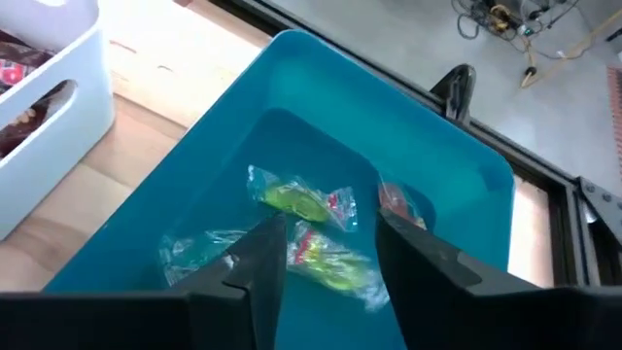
What's the difference between how far the spot at 492,119 is and how far the spot at 165,127 is from the camera?
=> 62.7 in.
Give me the range from the camera to the spot at 604,22.
=> 114.8 in.
The spot at 207,261 nearer to the lens than the spot at 160,33? (yes/no)
=> Yes.
What depth does the camera see the spot at 468,206 at?
=> 9.3 in.
Depth of the spot at 341,303 from the viewer?
=> 8.0 in.
Distance between the spot at 160,33 and the spot at 165,127 please
=> 3.6 in.
What is the Euclidean distance between the spot at 604,22 and the spot at 341,303?
=> 161.7 in.
